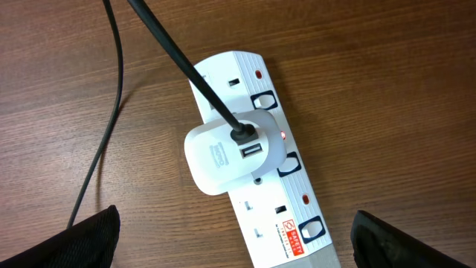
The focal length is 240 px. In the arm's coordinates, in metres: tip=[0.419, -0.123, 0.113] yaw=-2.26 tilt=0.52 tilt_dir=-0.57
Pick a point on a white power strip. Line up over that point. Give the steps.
White power strip: pixel (285, 231)
Spot straight below the gripper: (244, 187)
Error right in the image ≈ 0.032 m
Error up in the image ≈ -0.032 m
Image right, in the arm's axes = (cos(yaw), sin(yaw)) = (cos(-2.26), sin(-2.26)) = (-0.636, -0.772)
Image up, in the arm's axes = (-sin(yaw), cos(yaw)) = (0.772, -0.636)
Move = error right * image right + error up * image up = 0.032 * (-0.636, -0.772) + (-0.032) * (0.772, -0.636) = (-0.045, -0.004) m
Target = tip + move = (0.419, -0.123) + (-0.045, -0.004) = (0.374, -0.127) m
Distance to move = sqrt((-0.045)^2 + (-0.004)^2) = 0.045 m
Lined up to begin with (within 0.02 m)? 0.045 >= 0.02, so no
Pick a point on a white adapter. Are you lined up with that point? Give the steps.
White adapter: pixel (227, 164)
Spot straight below the gripper: (244, 187)
Error right in the image ≈ -0.011 m
Error up in the image ≈ 0.020 m
Image right, in the arm's axes = (cos(yaw), sin(yaw)) = (cos(-2.26), sin(-2.26)) = (-0.636, -0.772)
Image up, in the arm's axes = (-sin(yaw), cos(yaw)) = (0.772, -0.636)
Move = error right * image right + error up * image up = -0.011 * (-0.636, -0.772) + 0.020 * (0.772, -0.636) = (0.022, -0.004) m
Target = tip + move = (0.419, -0.123) + (0.022, -0.004) = (0.441, -0.127) m
Distance to move = sqrt(0.022^2 + (-0.004)^2) = 0.022 m
Lined up (within 0.02 m)? 0.022 >= 0.02, so no
